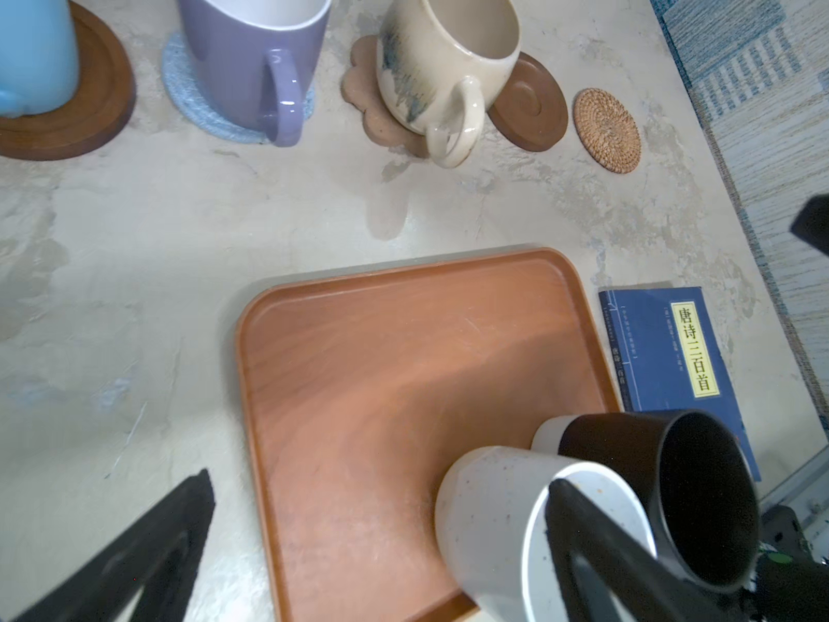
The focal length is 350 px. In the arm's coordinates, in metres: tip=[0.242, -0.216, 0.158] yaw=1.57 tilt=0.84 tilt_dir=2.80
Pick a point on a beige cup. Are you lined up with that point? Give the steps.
Beige cup: pixel (450, 44)
Where the gripper would land if lowered vertically: (296, 455)
Gap right in the image ≈ 0.069 m
Gap up in the image ≈ 0.234 m
Image right, in the arm's axes = (cos(yaw), sin(yaw)) = (cos(1.57), sin(1.57)) = (0.001, 1.000)
Image up, in the arm's axes = (-sin(yaw), cos(yaw)) = (-1.000, 0.001)
Move = gap right · image right + gap up · image up = 0.069 · (0.001, 1.000) + 0.234 · (-1.000, 0.001) = (-0.234, 0.069) m
Goal = tip + move = (0.242, -0.216) + (-0.234, 0.069) = (0.008, -0.147) m
Distance to move = √((-0.234)² + 0.069²) = 0.244 m
Lined up (within 0.02 m)? 0.244 ≥ 0.02, so no
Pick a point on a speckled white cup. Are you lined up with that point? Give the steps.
Speckled white cup: pixel (495, 484)
Where the gripper would land if lowered vertically: (296, 455)
Gap right in the image ≈ 0.099 m
Gap up in the image ≈ -0.013 m
Image right, in the arm's axes = (cos(yaw), sin(yaw)) = (cos(1.57), sin(1.57)) = (0.001, 1.000)
Image up, in the arm's axes = (-sin(yaw), cos(yaw)) = (-1.000, 0.001)
Move = gap right · image right + gap up · image up = 0.099 · (0.001, 1.000) + (-0.013) · (-1.000, 0.001) = (0.013, 0.099) m
Goal = tip + move = (0.242, -0.216) + (0.013, 0.099) = (0.255, -0.117) m
Distance to move = √(0.013² + 0.099²) = 0.100 m
Lined up (within 0.02 m)? 0.100 ≥ 0.02, so no
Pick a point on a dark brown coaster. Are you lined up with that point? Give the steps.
Dark brown coaster: pixel (60, 135)
Where the gripper would land if lowered vertically: (296, 455)
Gap right in the image ≈ -0.153 m
Gap up in the image ≈ 0.175 m
Image right, in the arm's axes = (cos(yaw), sin(yaw)) = (cos(1.57), sin(1.57)) = (0.001, 1.000)
Image up, in the arm's axes = (-sin(yaw), cos(yaw)) = (-1.000, 0.001)
Move = gap right · image right + gap up · image up = -0.153 · (0.001, 1.000) + 0.175 · (-1.000, 0.001) = (-0.175, -0.153) m
Goal = tip + move = (0.242, -0.216) + (-0.175, -0.153) = (0.067, -0.369) m
Distance to move = √((-0.175)² + (-0.153)²) = 0.232 m
Lined up (within 0.02 m)? 0.232 ≥ 0.02, so no
